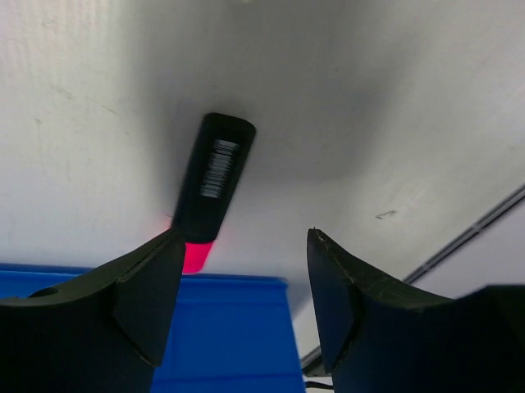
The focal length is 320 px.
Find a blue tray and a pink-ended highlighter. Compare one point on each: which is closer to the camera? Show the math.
Blue tray: at (232, 341), depth: about 20.6 cm
Pink-ended highlighter: at (225, 138), depth: about 13.7 cm
Compare the depths: 13.7 < 20.6
Closer to the camera: pink-ended highlighter
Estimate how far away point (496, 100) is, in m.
0.150
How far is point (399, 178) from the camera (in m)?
0.181
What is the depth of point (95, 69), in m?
0.119
